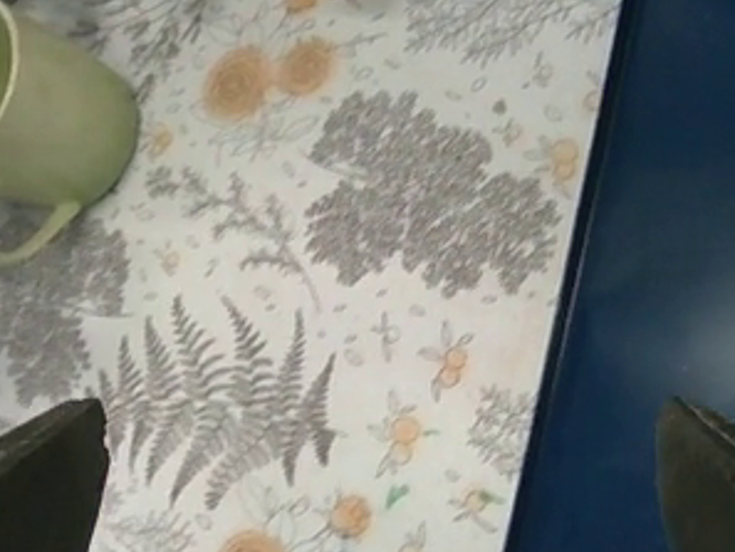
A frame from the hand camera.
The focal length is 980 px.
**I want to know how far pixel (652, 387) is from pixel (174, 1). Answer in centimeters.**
They're about 32.5 cm apart.

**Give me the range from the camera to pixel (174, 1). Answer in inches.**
Roughly 20.6 in from the viewpoint.

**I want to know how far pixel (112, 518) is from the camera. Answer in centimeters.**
47.2 cm.

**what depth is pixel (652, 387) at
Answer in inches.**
That's 14.2 in.

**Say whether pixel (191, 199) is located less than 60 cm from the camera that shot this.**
yes

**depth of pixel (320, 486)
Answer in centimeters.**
Close to 42.1 cm.

